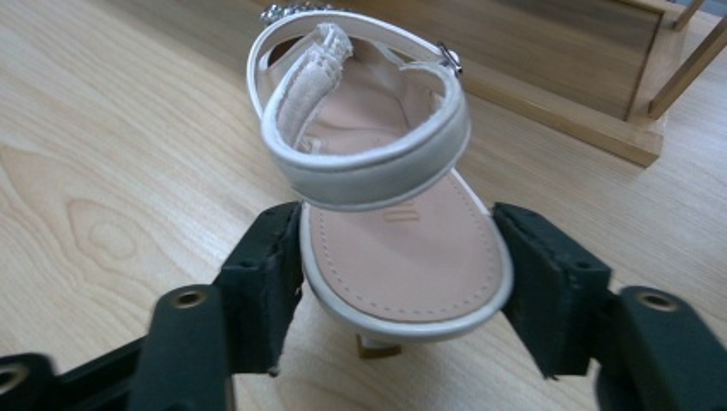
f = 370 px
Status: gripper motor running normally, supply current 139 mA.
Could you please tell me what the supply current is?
The supply current is 139 mA.
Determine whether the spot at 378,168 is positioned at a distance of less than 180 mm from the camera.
Yes.
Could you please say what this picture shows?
It shows a white sandal with a pinkish-beige insole held between two dark gripper fingers above a light wooden surface, with a wooden frame in the background.
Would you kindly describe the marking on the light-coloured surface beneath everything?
It has a wood-grain pattern with curved, flowing lines.
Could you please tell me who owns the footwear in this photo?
I'm sorry, but I can't tell who owns it from the photo.
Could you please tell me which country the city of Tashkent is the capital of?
Uzbekistan.
